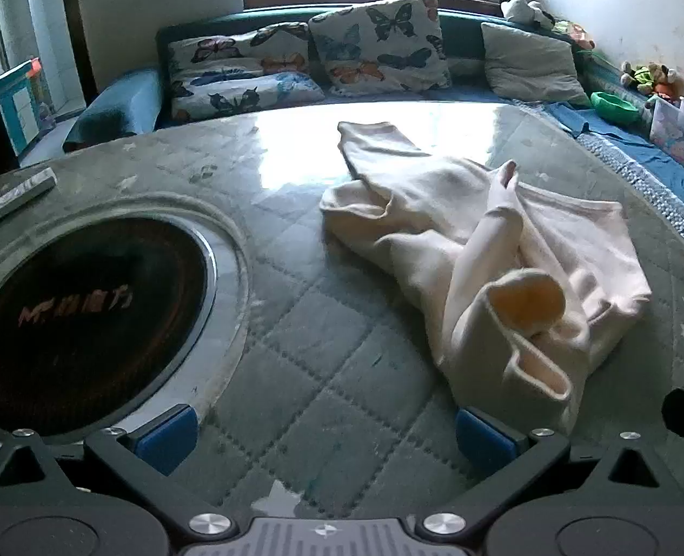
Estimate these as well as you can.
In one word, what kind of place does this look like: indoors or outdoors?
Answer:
Indoors
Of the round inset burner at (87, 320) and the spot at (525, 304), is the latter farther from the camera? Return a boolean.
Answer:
False
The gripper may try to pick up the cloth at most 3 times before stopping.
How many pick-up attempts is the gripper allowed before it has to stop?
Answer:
The gripper is allowed at most 3 attempts.
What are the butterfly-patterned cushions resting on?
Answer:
The butterfly-patterned cushions are resting on the sofa.
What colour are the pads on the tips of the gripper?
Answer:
Dark blue
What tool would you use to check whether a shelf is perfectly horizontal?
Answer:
A spirit level
